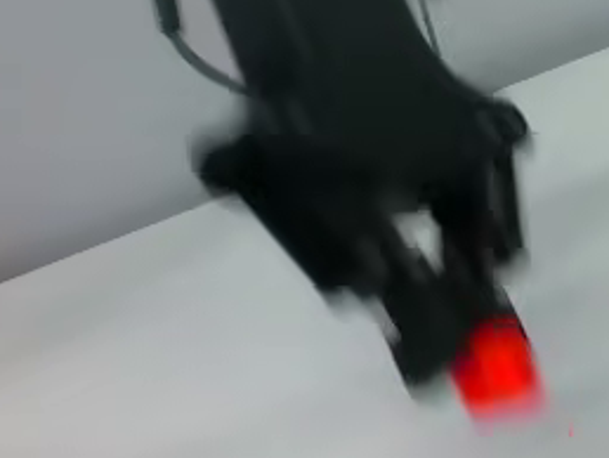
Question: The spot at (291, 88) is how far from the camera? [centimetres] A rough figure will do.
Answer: Depth: 39 cm.

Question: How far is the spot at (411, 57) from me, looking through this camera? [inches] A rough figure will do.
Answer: I'd estimate 16 in.

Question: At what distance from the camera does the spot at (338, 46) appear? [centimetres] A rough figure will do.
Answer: 39 cm, roughly.

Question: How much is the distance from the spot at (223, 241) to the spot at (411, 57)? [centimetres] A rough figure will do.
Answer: Just about 39 cm.

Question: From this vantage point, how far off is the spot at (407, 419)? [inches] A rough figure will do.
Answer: Somewhere near 21 in.

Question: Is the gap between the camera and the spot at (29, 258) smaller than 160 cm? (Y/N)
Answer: Y.

